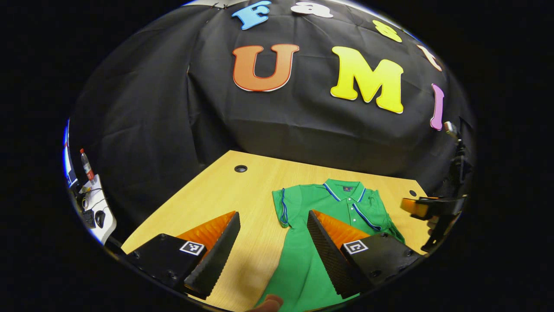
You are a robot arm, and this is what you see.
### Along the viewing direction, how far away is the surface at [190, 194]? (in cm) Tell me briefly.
The depth is 36 cm.

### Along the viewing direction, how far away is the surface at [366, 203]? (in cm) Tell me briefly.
The depth is 37 cm.

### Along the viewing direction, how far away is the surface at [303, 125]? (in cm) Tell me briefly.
The depth is 54 cm.

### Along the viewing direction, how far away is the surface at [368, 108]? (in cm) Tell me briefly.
The depth is 44 cm.

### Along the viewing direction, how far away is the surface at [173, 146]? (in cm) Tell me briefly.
The depth is 55 cm.

